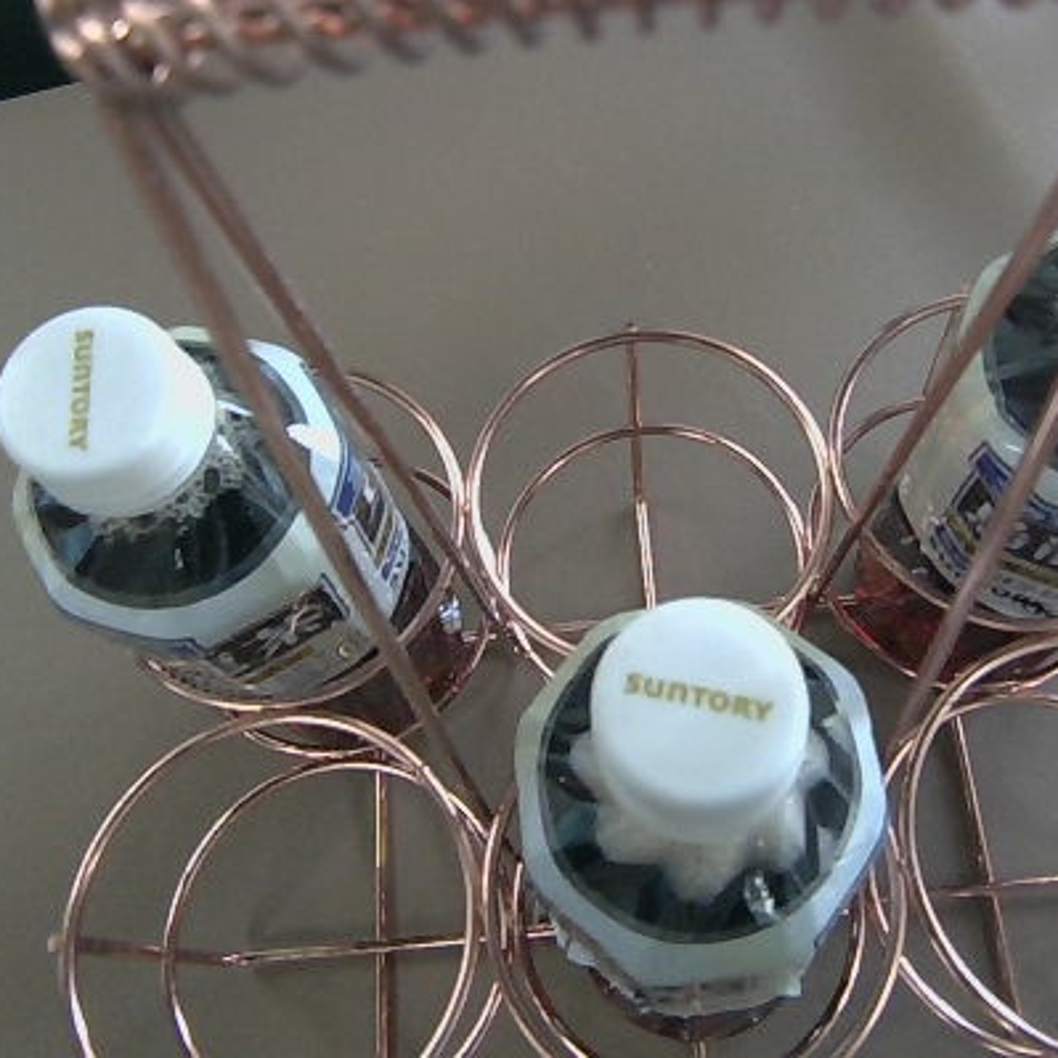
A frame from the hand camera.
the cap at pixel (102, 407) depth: 18.9 centimetres
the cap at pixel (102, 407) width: 3.2 centimetres
